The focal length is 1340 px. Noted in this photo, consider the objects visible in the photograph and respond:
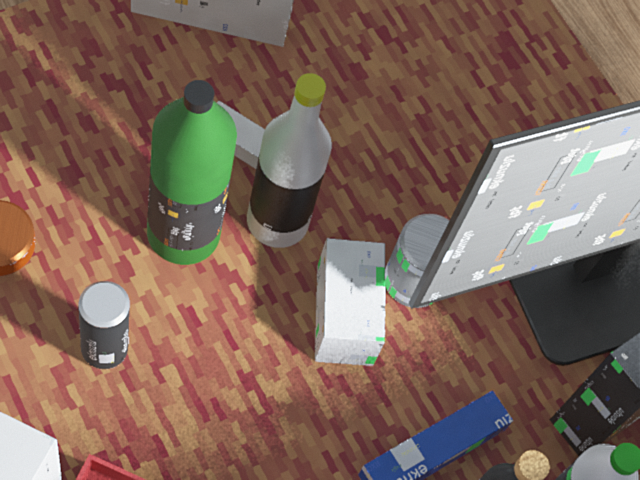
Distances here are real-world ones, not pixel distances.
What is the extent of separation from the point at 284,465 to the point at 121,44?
22.98 inches

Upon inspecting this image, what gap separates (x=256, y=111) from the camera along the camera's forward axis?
5.544 feet

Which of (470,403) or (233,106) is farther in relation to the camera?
(233,106)

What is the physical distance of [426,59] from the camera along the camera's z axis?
1.76 meters

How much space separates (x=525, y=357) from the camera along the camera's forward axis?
1.59 metres

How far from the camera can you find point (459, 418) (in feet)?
4.94

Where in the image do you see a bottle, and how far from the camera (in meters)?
(189, 175), 1.387 meters

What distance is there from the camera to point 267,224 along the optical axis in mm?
1564

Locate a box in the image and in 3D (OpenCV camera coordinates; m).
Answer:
[350,302], at (0.034, 0.070, 1.507)

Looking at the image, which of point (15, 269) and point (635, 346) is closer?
point (635, 346)

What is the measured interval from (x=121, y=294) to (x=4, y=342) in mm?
186

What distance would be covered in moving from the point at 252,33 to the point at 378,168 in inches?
9.53

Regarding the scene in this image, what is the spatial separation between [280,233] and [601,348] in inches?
16.04

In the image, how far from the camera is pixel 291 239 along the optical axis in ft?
5.24

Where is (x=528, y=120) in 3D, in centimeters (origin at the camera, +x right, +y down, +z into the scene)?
(27.1, -15.5, 174.1)

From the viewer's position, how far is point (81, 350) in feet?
4.93

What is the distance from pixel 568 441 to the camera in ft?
5.08

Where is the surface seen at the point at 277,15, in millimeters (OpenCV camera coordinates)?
(-53, -281, 1680)

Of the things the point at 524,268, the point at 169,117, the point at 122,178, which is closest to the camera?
the point at 169,117
